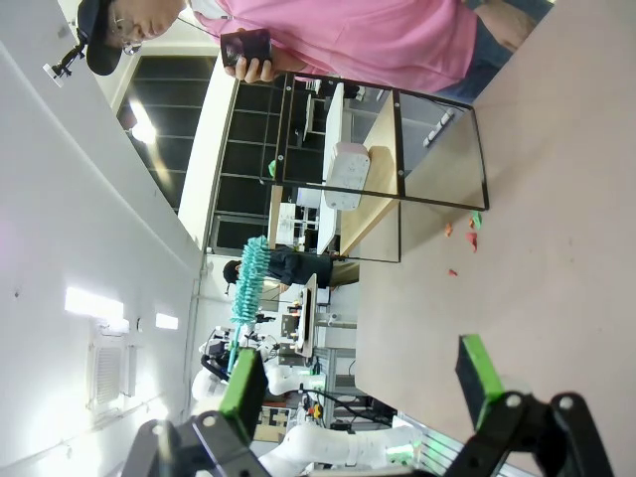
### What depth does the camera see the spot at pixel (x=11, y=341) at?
144.1 cm

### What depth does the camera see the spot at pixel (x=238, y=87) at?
533.7 cm

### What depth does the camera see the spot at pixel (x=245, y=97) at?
532.5 cm

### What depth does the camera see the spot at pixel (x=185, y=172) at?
529.7 cm

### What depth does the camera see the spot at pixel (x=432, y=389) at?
61.8 cm

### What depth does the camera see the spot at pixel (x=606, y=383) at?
24.5 cm

